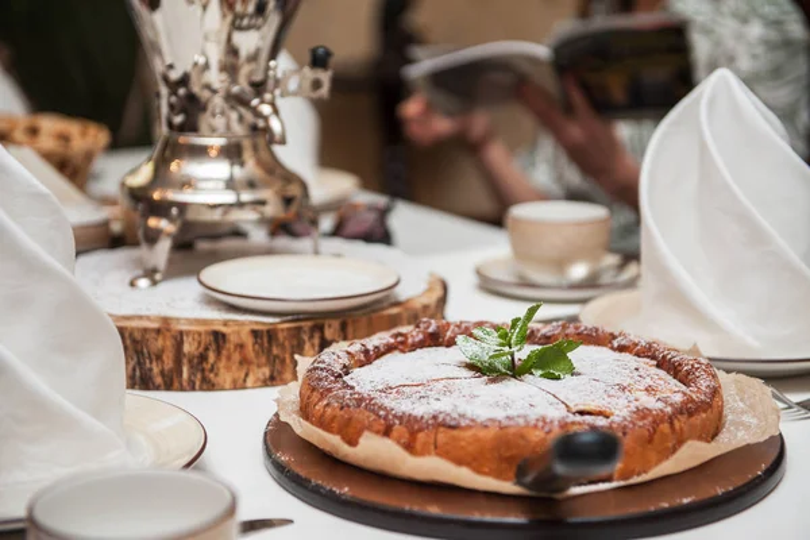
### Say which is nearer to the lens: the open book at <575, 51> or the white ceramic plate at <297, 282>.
the white ceramic plate

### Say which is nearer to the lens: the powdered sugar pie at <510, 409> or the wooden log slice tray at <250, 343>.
the powdered sugar pie

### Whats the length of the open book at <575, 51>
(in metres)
0.34 metres

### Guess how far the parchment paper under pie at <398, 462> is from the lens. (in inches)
41 inches

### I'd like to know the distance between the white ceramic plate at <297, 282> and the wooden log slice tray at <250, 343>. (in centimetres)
12 centimetres

